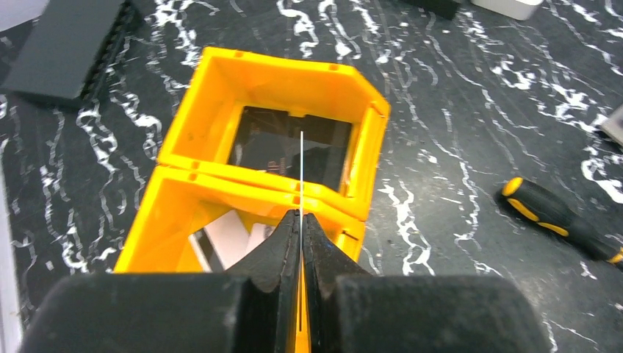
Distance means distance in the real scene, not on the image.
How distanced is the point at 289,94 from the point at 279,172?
0.08 m

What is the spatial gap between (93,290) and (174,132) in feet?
0.85

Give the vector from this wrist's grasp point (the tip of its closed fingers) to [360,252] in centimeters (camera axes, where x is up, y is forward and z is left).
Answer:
(-5.1, 15.2, -5.4)

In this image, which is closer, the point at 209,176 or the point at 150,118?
the point at 209,176

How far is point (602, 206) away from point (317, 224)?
0.32 m

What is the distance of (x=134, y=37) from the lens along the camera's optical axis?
0.41m

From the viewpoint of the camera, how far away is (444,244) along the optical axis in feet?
0.97

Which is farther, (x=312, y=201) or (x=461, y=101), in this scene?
(x=461, y=101)

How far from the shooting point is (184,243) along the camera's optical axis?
315 mm

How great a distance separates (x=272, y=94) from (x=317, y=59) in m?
0.08

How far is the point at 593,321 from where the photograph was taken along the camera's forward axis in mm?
267

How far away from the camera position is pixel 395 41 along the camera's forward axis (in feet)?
1.21

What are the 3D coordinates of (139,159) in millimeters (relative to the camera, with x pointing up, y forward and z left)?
(23, 353, 186)

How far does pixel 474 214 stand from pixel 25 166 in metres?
0.49

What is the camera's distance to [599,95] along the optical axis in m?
0.33

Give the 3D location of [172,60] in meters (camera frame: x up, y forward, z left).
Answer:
(0.147, 0.390, 0.165)

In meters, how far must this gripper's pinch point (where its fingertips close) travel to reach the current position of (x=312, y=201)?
0.09

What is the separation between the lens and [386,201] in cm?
31.3

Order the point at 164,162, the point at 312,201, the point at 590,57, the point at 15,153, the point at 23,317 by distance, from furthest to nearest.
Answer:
the point at 15,153 → the point at 590,57 → the point at 23,317 → the point at 164,162 → the point at 312,201

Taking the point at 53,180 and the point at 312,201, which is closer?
the point at 312,201

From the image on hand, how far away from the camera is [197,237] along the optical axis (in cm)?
31.7

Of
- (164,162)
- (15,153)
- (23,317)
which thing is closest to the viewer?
(164,162)

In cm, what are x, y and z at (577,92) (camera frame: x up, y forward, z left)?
(9.2, 33.0, -28.5)

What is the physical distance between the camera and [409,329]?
30 millimetres

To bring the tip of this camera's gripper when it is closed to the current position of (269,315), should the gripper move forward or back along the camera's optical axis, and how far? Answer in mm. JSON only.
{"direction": "back", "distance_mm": 102}

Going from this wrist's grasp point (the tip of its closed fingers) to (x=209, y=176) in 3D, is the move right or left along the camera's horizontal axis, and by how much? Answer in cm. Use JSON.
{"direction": "left", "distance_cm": 7.5}

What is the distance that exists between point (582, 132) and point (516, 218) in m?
0.12
